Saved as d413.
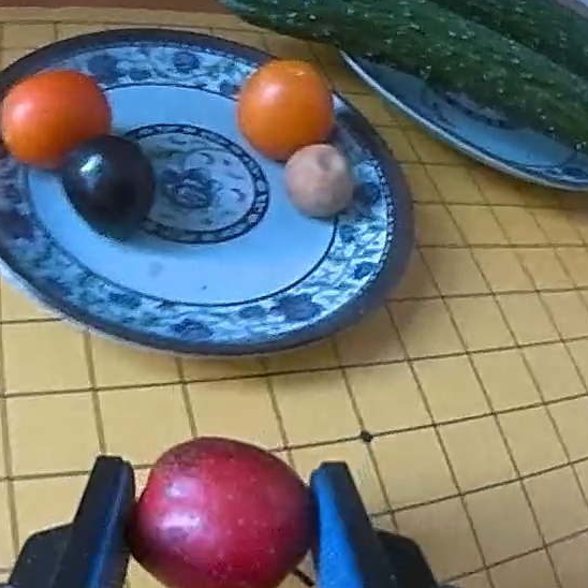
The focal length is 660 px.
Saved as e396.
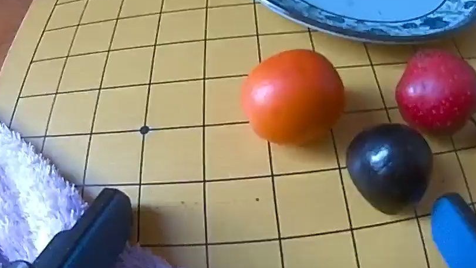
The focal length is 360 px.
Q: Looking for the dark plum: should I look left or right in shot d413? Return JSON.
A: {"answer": "left"}
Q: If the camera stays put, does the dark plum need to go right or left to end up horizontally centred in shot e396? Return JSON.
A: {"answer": "left"}
